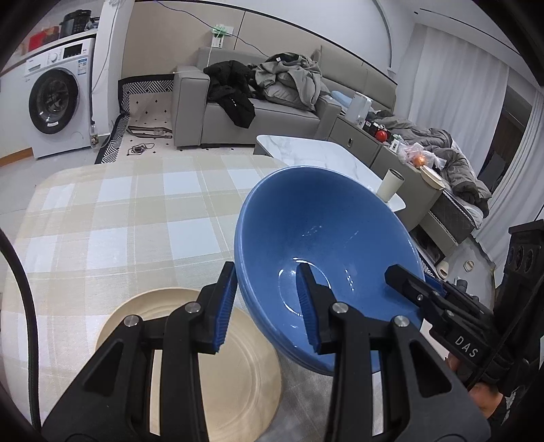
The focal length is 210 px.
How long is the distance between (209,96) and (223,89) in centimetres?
13.1

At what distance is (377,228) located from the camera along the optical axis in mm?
224

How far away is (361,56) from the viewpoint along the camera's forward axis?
246.5 centimetres

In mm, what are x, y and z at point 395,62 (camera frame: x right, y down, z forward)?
(2639, -3125, 2690)

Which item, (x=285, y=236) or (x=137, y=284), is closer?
(x=285, y=236)

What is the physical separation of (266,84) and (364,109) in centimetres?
108.1

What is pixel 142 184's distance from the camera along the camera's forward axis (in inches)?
19.36

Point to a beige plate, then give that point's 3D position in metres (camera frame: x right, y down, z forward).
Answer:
[231,374], at (-0.047, 0.224, 0.229)

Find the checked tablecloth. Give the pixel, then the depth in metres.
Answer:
(119, 211), 0.404 metres

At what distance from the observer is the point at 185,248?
0.39 metres

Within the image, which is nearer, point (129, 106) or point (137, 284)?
point (137, 284)

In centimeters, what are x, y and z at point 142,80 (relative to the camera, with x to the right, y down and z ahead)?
(-147.7, -164.8, 178.5)

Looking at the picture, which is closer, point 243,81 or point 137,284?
point 137,284

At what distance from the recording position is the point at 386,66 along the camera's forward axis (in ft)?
9.01

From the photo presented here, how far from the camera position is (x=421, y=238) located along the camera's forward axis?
5.726 feet

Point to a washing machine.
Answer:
(58, 99)

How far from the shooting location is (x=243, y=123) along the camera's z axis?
1781 mm

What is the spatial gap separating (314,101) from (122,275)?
2484mm

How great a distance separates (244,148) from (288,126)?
1.693ft

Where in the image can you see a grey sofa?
(272, 124)

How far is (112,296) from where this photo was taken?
269 mm
